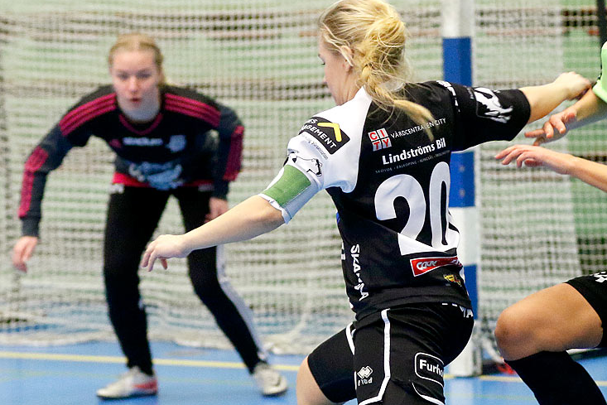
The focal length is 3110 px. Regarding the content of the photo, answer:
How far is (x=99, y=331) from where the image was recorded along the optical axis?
1872cm

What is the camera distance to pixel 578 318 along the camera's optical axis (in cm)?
782

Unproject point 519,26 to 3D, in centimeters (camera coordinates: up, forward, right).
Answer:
(93, 1629, 113)

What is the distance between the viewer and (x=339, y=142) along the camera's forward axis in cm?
711

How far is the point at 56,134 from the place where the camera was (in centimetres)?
1393

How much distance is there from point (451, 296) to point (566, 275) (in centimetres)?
974

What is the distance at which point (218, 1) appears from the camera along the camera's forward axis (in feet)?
61.2

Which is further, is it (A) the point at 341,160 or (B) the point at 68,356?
(B) the point at 68,356

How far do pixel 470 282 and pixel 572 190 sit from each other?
193 inches

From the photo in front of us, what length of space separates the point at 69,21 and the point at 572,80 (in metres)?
10.8

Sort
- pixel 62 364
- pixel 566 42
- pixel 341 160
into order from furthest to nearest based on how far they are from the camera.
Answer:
pixel 566 42
pixel 62 364
pixel 341 160

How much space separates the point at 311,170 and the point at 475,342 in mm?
8483

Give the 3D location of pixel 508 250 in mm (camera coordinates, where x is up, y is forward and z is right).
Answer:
(-261, 16860, 1116)

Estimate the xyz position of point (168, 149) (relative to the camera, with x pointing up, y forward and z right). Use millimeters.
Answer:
(236, 13875, -601)

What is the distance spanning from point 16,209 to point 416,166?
40.3ft

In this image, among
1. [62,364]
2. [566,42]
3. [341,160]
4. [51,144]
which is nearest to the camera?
[341,160]

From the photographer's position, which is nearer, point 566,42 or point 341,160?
point 341,160

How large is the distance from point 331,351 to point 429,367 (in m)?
0.40

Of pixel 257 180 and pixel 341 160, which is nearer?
pixel 341 160

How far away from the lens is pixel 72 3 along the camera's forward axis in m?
18.9

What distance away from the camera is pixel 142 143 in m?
13.8

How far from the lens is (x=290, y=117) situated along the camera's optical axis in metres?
18.3

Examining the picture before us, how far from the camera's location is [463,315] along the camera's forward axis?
7.41 metres
